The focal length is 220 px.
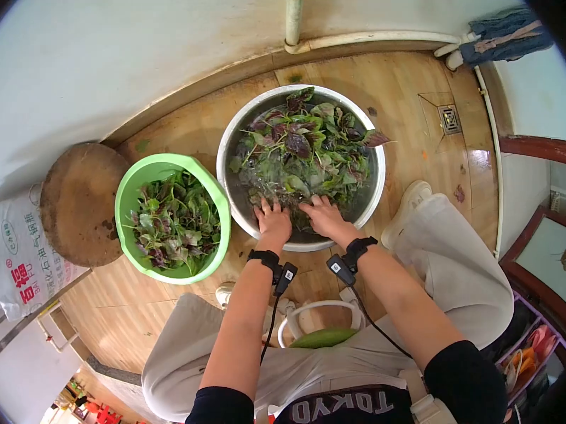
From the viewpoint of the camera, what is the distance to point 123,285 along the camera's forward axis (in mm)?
688

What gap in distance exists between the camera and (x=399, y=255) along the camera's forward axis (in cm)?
51.6

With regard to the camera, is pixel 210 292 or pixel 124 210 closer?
pixel 124 210

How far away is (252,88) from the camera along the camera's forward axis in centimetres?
51.8

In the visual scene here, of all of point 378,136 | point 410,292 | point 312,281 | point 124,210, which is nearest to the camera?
point 410,292

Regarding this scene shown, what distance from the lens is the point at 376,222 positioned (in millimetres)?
609

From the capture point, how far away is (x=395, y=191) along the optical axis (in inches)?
23.00

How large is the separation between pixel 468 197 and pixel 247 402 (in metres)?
0.839

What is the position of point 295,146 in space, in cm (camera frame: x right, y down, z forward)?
(2.8, -14.5, 46.8)

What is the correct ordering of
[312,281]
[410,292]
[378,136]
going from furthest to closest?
1. [312,281]
2. [378,136]
3. [410,292]

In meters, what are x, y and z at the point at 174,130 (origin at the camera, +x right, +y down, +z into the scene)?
(-0.312, -0.240, 0.542)

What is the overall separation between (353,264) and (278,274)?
0.144 meters

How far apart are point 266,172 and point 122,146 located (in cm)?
50.4

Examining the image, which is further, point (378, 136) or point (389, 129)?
point (389, 129)

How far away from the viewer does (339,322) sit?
0.688 meters

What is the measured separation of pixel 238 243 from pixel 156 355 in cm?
39.7

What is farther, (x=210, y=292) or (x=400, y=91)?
(x=210, y=292)

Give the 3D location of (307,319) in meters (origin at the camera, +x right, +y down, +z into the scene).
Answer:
(0.088, 0.372, 0.691)

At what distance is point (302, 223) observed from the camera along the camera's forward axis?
1.810 feet

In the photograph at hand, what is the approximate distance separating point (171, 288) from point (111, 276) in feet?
1.046

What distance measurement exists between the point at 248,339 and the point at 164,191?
1.359ft

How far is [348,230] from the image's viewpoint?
1.455ft

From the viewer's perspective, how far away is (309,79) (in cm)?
51.0
